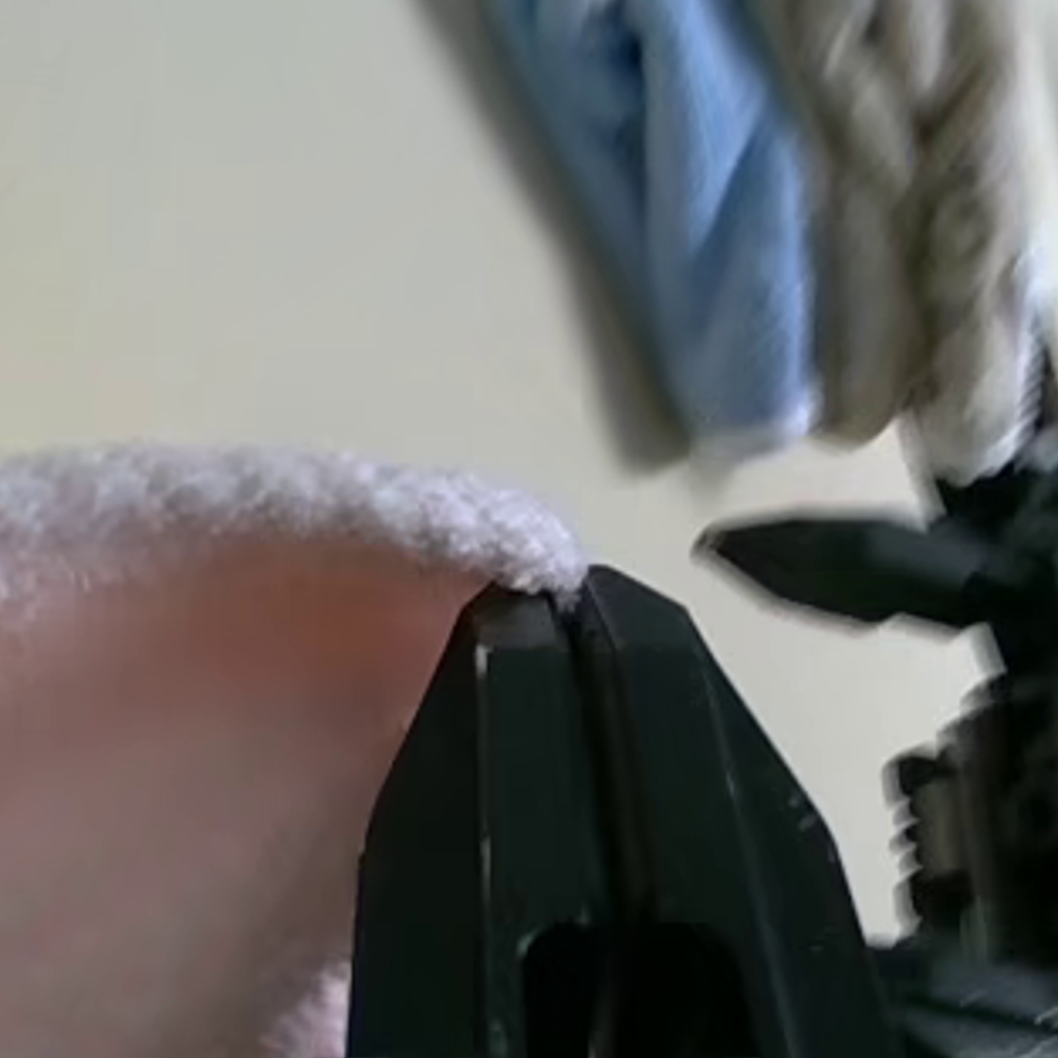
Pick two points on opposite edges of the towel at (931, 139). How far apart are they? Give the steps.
True size ≈ 5.4 cm
Edges: (808, 160), (1015, 125)
Size in pixels = √((1015 − 808)² + (160 − 125)²) = 210 px
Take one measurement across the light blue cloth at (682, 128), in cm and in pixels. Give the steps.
True size ≈ 5.9 cm
Edges: (553, 142), (785, 117)
Size in pixels = √((785 − 553)² + (142 − 117)²) = 233 px
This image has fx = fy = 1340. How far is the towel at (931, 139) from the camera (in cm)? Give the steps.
Depth = focal length × true size ÷ size in pixels = 1340 × 5.4 ÷ 210 = 34.5 cm
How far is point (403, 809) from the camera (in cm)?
9.2
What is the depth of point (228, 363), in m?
0.227
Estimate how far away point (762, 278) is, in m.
0.337
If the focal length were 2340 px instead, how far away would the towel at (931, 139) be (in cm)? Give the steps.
Depth = focal length × true size ÷ size in pixels = 2340 × 5.4 ÷ 210 = 60.2 cm
